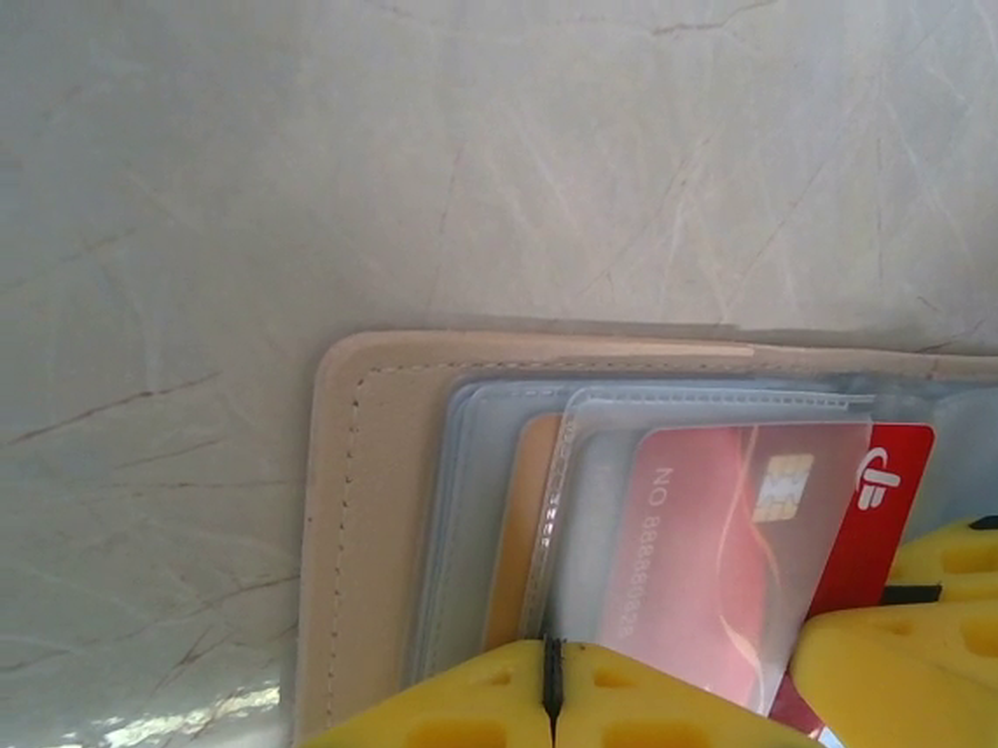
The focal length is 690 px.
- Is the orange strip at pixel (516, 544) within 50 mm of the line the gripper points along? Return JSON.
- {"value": true}
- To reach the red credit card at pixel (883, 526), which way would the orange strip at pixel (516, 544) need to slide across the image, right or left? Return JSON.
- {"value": "right"}
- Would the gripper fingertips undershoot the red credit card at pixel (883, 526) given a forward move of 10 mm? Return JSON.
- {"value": true}
